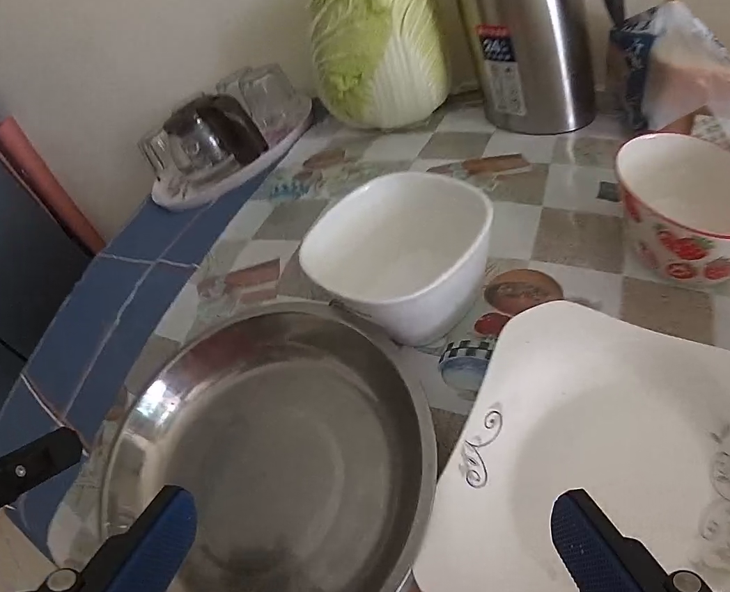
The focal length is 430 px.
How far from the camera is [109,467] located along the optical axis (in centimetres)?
24.8

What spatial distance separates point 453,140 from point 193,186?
35.1cm

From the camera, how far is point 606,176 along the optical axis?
1.037 feet

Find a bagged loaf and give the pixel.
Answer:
[682, 56]

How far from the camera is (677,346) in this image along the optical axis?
0.592 ft

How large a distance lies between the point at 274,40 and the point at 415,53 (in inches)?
12.39

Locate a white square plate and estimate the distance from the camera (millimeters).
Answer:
(620, 466), 171 millimeters

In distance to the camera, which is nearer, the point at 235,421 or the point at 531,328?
the point at 531,328

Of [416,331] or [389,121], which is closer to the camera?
[416,331]

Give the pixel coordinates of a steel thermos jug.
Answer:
(529,6)

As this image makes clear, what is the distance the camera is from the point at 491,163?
14.68 inches

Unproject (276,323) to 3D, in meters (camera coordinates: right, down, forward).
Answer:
(-0.060, 0.018, 0.288)

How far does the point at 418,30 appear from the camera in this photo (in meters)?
0.365

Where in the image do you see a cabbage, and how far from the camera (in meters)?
(377, 37), 0.361 meters

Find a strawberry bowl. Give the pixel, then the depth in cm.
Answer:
(694, 216), 25.4 cm

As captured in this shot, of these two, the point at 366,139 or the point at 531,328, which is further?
the point at 366,139

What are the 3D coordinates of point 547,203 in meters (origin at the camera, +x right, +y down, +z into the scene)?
(0.144, -0.078, 0.316)

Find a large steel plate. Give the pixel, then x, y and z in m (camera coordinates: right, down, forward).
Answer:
(278, 472), at (-0.053, 0.106, 0.241)

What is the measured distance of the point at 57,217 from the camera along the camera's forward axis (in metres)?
1.215

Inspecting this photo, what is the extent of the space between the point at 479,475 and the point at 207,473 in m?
0.180

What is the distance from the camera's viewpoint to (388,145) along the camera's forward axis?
1.487 ft

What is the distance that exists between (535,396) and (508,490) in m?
0.051

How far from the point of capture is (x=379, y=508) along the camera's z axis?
0.206 m
